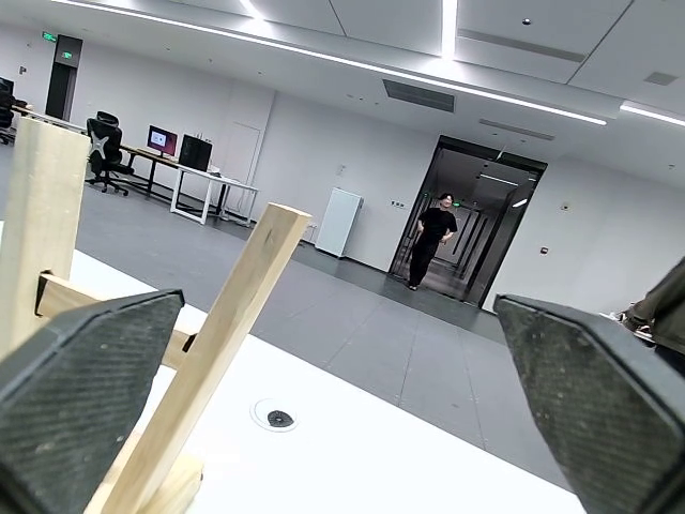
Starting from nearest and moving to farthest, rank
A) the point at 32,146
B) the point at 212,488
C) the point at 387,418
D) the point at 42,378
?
the point at 42,378
the point at 32,146
the point at 212,488
the point at 387,418

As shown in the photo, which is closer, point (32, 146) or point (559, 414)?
point (559, 414)

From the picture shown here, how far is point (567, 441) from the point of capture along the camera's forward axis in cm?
6.6

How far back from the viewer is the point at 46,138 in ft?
0.63

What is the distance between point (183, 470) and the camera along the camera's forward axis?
24.8 cm

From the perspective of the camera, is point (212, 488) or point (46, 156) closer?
point (46, 156)

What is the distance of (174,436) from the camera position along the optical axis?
19.1 centimetres

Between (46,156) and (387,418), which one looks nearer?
(46,156)

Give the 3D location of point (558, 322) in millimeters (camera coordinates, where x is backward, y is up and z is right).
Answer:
(-68, -10, 45)

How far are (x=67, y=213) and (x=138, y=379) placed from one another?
0.21 meters

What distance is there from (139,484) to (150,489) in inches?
0.47

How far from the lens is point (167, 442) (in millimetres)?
190

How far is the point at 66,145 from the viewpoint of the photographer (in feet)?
0.67

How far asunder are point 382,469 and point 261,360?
0.695ft

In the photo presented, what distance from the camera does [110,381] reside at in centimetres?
6.4

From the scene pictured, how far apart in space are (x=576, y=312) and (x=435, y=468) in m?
0.37

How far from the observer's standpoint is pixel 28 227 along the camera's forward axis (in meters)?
0.20

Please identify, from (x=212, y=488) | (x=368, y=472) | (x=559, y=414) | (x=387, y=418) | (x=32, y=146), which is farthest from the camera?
(x=387, y=418)

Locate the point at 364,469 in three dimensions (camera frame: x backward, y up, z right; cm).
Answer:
(-33.2, -19.6, 2.4)

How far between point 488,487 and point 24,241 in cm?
47.3

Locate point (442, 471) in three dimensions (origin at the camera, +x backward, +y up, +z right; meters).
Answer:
(-0.369, -0.221, 0.115)

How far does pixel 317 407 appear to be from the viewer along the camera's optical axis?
15.86 inches
